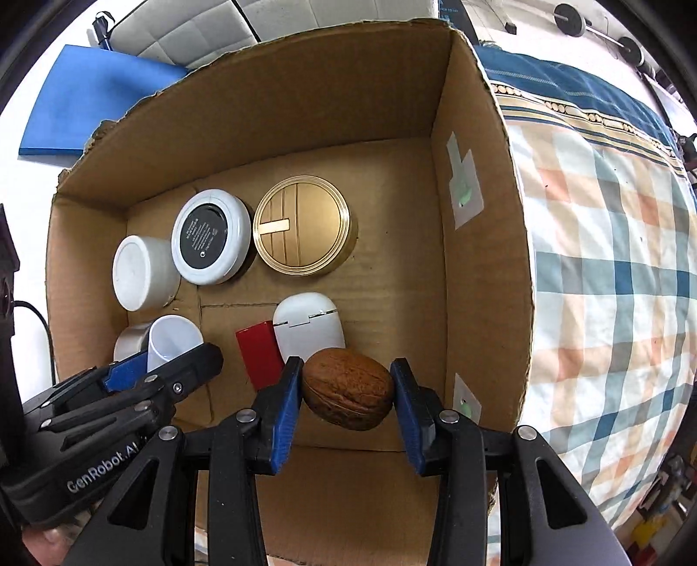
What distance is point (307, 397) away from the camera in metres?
0.101

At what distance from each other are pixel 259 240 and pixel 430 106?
13.7 centimetres

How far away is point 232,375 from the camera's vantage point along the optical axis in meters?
0.205

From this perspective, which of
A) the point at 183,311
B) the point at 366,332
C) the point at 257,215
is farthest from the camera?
the point at 183,311

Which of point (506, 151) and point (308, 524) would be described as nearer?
point (506, 151)

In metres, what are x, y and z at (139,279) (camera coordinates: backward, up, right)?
(-0.173, 0.014, -0.171)

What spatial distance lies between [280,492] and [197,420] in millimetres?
128

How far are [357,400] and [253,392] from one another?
14.1 centimetres

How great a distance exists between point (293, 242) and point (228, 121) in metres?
0.092

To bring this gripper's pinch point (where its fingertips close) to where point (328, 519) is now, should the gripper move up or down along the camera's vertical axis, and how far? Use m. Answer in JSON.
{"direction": "down", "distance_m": 0.095}

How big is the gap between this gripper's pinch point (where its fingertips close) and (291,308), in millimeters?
60

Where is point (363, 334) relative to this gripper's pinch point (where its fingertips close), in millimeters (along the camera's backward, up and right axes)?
(-52, 11, 10)

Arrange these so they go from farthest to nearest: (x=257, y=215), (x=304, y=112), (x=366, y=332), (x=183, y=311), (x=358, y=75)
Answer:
1. (x=183, y=311)
2. (x=366, y=332)
3. (x=257, y=215)
4. (x=304, y=112)
5. (x=358, y=75)

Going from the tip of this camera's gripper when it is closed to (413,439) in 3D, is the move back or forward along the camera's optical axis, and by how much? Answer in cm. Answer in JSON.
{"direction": "back", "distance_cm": 5.7}

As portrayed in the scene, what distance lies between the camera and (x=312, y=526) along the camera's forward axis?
4.37 inches

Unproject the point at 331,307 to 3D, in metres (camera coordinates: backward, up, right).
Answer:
(-0.168, -0.007, -0.009)

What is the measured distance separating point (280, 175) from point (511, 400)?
201 millimetres

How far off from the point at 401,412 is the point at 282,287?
0.131 meters

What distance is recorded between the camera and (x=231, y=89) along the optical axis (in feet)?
0.334

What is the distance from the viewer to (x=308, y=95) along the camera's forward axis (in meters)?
0.117

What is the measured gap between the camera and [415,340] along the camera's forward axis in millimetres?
175

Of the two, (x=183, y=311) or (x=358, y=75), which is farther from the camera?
(x=183, y=311)

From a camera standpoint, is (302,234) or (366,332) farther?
(366,332)

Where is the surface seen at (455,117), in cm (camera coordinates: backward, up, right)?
(-10.2, 8.7, 5.3)

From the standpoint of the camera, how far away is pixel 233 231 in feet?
0.551

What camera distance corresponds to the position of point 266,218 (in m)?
0.159

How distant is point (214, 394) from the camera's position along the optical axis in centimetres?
21.1
